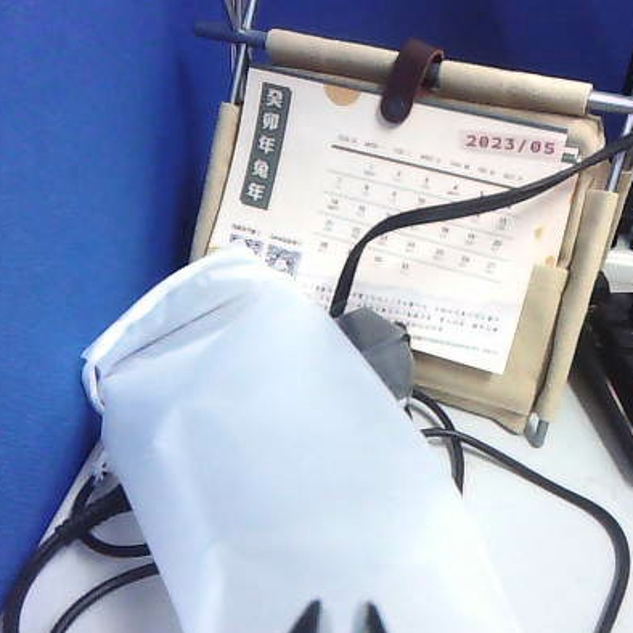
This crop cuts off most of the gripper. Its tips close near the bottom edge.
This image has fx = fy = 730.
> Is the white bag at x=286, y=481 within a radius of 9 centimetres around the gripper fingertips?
No.
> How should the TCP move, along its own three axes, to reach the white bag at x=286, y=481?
Left 3.2 centimetres / down 7.7 centimetres / forward 11.3 centimetres.
